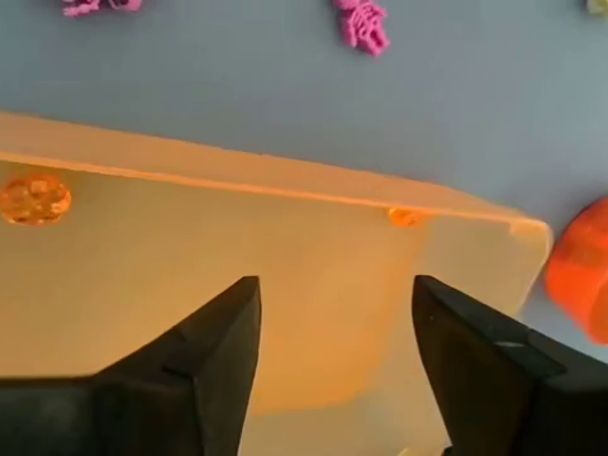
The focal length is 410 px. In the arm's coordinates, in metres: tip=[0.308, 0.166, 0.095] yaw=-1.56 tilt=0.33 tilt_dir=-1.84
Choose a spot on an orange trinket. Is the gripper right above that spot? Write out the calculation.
Orange trinket: pixel (32, 198)
Going straight down, the gripper lands at: (258, 179)
Gap right in the picture ≈ -0.090 m
Gap up in the picture ≈ 0.007 m (as if seen from straight overhead; perspective puts the point's pixel below the landing spot)
Picture right, in the arm's axes = (cos(yaw), sin(yaw)) = (cos(-1.56), sin(-1.56)) = (0.011, -1.000)
Picture up, in the arm's axes = (-sin(yaw), cos(yaw)) = (1.000, 0.011)
Move = gap right · picture right + gap up · picture up = -0.090 · (0.011, -1.000) + 0.007 · (1.000, 0.011) = (0.006, 0.090) m
Target = tip + move = (0.308, 0.166) + (0.006, 0.090) = (0.314, 0.256) m
Distance to move = √(0.006² + 0.090²) = 0.090 m
Lined up (within 0.02 m)? 0.090 ≥ 0.02, so no
